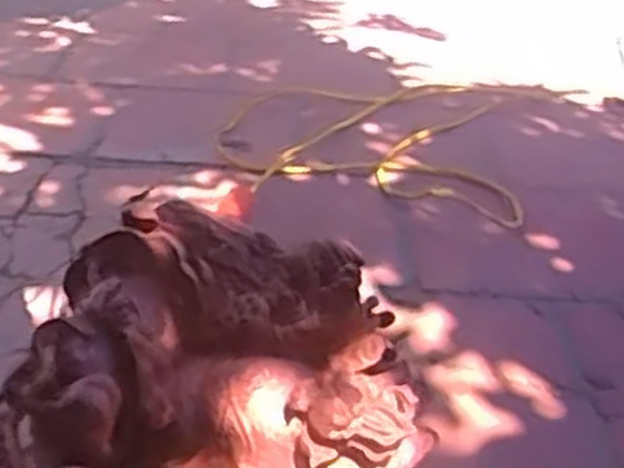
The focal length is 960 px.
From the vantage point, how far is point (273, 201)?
1377 millimetres

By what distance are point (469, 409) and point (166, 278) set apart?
0.473 meters

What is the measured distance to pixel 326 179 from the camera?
1.399 metres

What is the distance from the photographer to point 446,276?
4.042ft

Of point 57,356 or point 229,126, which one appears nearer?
point 57,356

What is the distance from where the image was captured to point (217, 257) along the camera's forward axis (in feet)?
2.060

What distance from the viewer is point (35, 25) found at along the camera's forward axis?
6.357ft

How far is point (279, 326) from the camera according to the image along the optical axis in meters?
0.584

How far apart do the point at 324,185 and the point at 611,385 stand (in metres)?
0.523

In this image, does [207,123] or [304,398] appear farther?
[207,123]

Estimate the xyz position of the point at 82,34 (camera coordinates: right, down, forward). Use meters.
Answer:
(-0.456, -0.395, 1.886)

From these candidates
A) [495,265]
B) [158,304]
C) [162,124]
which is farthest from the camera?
[162,124]

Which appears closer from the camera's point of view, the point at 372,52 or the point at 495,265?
the point at 495,265

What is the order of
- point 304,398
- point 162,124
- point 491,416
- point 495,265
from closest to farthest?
point 304,398
point 491,416
point 495,265
point 162,124

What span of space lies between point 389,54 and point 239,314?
58.32 inches

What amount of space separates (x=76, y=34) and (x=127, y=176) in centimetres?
63.4

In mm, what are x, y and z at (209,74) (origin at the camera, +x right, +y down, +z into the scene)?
(-188, -294, 1764)

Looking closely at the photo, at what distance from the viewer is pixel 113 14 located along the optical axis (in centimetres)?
206.8

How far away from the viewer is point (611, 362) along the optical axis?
106.3 centimetres

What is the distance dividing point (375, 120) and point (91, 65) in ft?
1.835

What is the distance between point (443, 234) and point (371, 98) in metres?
0.462

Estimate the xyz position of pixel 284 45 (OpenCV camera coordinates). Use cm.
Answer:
(-5.6, -38.7, 197.1)

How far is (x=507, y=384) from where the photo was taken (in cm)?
100.6
